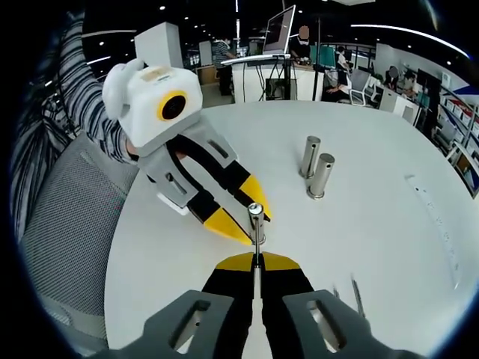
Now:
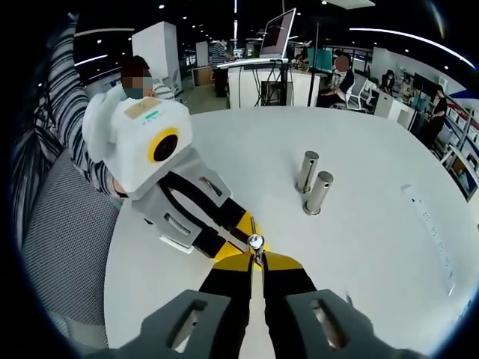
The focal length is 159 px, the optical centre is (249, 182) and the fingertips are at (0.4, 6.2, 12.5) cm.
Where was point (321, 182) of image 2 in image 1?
[323, 163]
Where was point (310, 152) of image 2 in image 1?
[311, 137]
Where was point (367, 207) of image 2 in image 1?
[370, 192]
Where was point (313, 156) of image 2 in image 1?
[314, 140]
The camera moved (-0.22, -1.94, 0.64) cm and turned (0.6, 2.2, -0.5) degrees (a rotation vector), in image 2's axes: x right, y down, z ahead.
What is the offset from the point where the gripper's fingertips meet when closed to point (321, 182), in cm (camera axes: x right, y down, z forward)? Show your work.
In image 1: (323, 163)
Lens distortion: too large to triangulate
Estimated depth ≈ 16.8 cm
Right of the camera ≈ 8.2 cm
Down from the camera ≈ -0.1 cm
Offset = (right, down, depth) - fingertips = (8.2, -0.1, 16.8) - (0.4, 6.2, 12.5) = (7.8, -6.3, 4.3) cm
Between the fingers? no
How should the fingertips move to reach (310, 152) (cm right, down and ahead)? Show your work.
In image 1: (311, 137)
Lens distortion: too large to triangulate
Estimated depth ≈ 20.2 cm
Right of the camera ≈ 8.3 cm
Down from the camera ≈ -4.2 cm
Offset = (right, down, depth) - fingertips = (8.3, -4.2, 20.2) - (0.4, 6.2, 12.5) = (7.9, -10.4, 7.7) cm
Between the fingers? no
